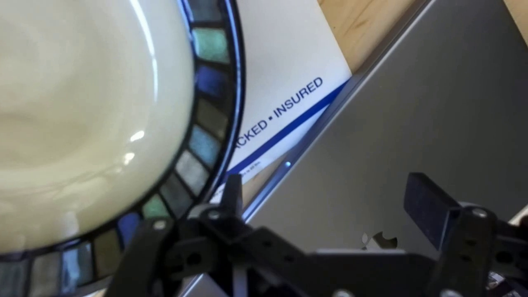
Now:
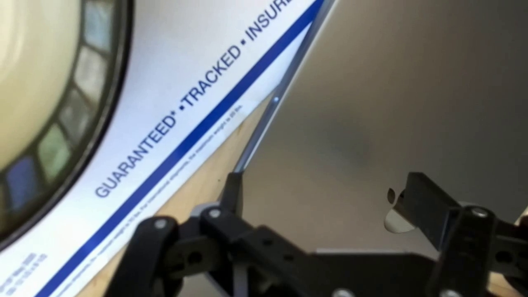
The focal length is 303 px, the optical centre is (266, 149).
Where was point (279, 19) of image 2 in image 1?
[301, 103]
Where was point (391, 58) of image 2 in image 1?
[382, 138]
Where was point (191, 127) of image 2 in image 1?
hidden
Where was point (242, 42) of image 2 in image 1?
[270, 118]
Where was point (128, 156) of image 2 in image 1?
hidden
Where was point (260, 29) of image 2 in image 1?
[285, 110]
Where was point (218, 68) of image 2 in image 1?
[248, 135]
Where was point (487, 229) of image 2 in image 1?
on the gripper
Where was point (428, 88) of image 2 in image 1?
[407, 161]
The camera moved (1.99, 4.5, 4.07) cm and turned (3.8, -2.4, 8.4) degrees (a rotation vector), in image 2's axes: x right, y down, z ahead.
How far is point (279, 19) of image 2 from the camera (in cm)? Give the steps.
Same point in image 1: (301, 103)
Lens distortion: small
Without the rotation = (301, 103) rotated by (-3.8, 2.4, -8.4) degrees = (308, 118)
Shift in y = 118 − 19 = 99 px
Pixels from centre = 118 − 149 = -31 px
Depth = (focal length × move down − pixels from centre × move ahead) ÷ shift = (303 × 4.5 − (-31) × 4.07) ÷ 99 = (1363.5 − (-126.17)) ÷ 99 = 1489.67 ÷ 99 = 15.0 cm
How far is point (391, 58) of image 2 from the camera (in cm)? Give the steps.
Same point in image 1: (382, 138)
Lens distortion: small
Without the rotation = (382, 138) rotated by (-3.8, 2.4, -8.4) degrees = (395, 140)
Shift in y = 140 − 58 = 82 px
Pixels from centre = 140 − 149 = -9 px
Depth = (focal length × move down − pixels from centre × move ahead) ÷ shift = (303 × 4.5 − (-9) × 4.07) ÷ 82 = (1363.5 − (-36.63)) ÷ 82 = 1400.13 ÷ 82 = 17.1 cm
